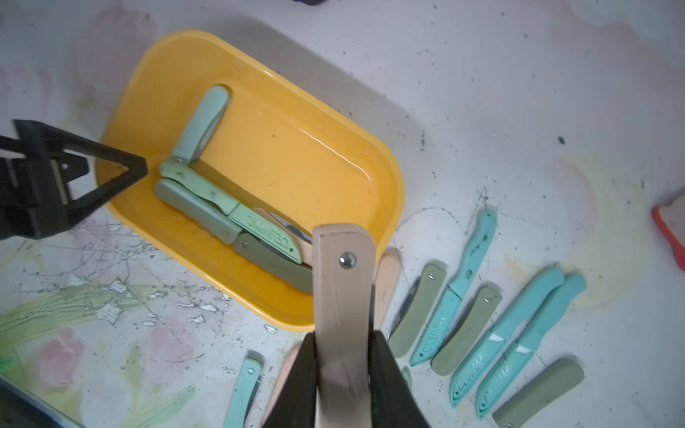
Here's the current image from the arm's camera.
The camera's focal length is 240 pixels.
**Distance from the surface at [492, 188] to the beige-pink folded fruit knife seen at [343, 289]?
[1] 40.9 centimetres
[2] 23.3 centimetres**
[2]

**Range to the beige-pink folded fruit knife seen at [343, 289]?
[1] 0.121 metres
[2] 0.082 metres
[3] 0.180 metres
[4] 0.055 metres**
[2]

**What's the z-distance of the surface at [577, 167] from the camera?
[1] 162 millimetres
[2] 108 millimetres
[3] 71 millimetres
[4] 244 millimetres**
[4]

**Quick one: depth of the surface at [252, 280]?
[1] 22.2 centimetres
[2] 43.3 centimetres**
[1]

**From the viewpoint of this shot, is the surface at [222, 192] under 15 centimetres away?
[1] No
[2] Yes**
[1]

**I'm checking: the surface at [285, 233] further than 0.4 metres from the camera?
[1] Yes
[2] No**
[2]

